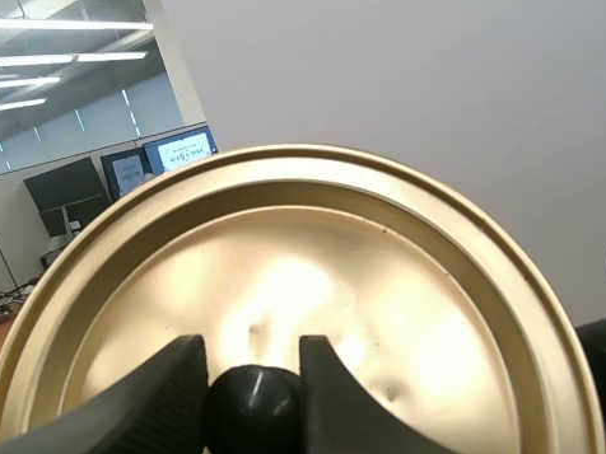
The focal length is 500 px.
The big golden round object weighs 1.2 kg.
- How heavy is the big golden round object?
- 1.2 kg
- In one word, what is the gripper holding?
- Lid
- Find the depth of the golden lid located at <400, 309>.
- 5.6 inches
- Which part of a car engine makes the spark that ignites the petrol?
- The spark plug
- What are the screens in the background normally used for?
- Displaying computer output
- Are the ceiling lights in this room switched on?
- Yes, they are on
